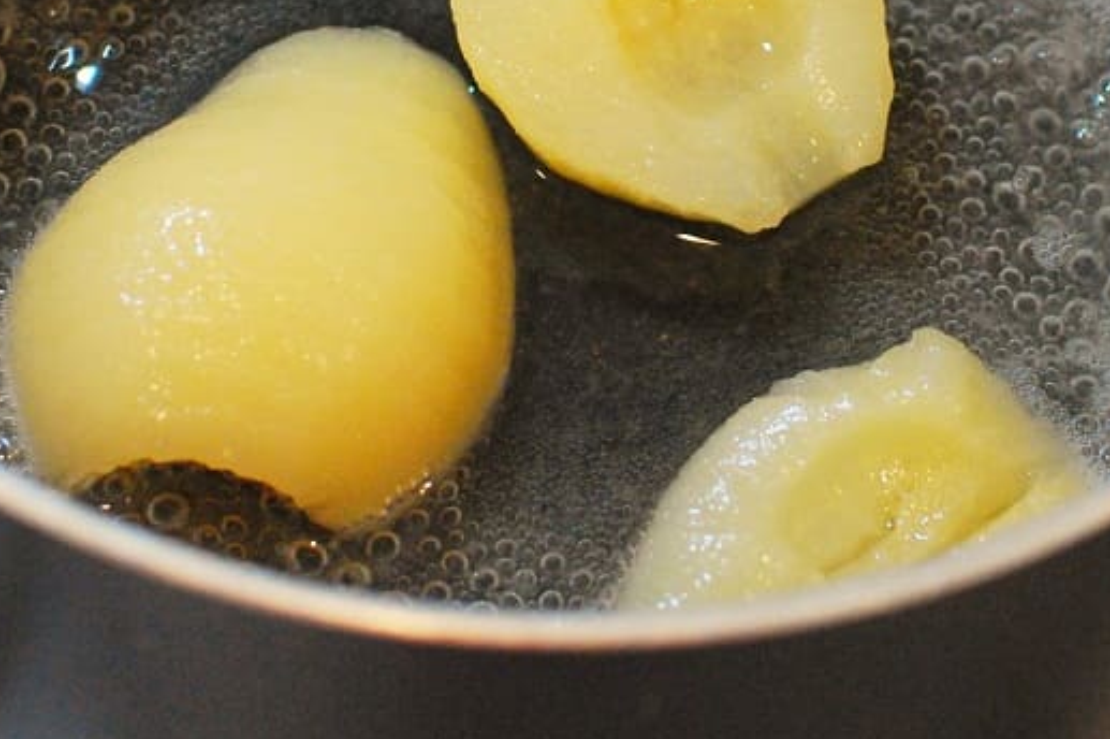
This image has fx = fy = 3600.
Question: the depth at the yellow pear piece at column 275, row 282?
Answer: The yellow pear piece at column 275, row 282 is at a depth of 13.4 inches.

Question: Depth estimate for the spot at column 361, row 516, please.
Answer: Measured from the camera, the spot at column 361, row 516 is 13.7 inches away.

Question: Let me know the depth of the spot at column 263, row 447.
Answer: The distance from the camera to the spot at column 263, row 447 comes out to 13.3 inches.

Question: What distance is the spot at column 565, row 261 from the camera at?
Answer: Along the camera's viewing axis, the spot at column 565, row 261 is 14.7 inches out.

